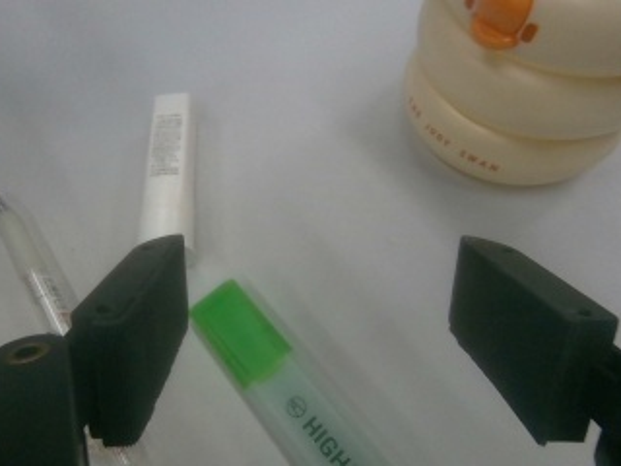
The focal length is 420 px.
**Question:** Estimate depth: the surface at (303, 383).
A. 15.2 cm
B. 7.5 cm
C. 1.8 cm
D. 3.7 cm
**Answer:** A

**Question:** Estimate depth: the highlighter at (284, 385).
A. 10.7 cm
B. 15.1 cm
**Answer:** B

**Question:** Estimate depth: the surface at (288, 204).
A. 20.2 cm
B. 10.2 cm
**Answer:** A

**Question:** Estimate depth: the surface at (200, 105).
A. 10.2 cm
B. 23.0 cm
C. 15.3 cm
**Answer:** B

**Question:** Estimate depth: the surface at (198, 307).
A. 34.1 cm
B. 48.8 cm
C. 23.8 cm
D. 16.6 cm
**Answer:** D

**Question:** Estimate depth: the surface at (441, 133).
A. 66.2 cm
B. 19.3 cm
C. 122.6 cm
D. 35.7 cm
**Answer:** B

